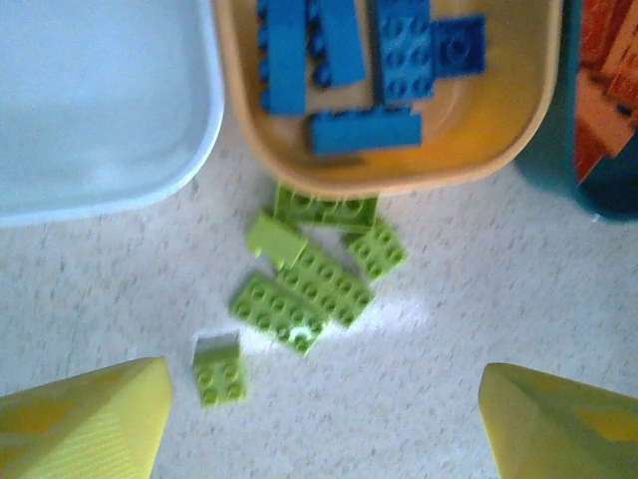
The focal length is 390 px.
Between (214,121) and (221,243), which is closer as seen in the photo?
(214,121)

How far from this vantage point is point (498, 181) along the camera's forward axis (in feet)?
0.920

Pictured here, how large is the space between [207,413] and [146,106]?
8.39 inches

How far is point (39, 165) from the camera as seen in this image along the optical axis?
0.218 metres

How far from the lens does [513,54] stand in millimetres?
214

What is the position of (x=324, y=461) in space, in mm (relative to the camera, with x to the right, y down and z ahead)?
(5, 182, 315)

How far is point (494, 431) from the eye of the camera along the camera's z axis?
0.086 metres

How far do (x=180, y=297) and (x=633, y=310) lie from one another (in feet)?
1.247

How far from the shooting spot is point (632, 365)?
14.07 inches

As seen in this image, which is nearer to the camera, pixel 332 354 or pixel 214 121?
pixel 214 121

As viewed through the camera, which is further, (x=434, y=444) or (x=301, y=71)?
(x=434, y=444)

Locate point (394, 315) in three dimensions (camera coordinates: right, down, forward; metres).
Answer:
(0.057, 0.058, 0.292)

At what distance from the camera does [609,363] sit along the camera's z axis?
1.151ft

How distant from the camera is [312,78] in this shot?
0.230m

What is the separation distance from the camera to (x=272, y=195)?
0.822 feet

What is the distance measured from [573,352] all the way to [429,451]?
0.505 ft

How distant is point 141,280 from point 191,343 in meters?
0.055
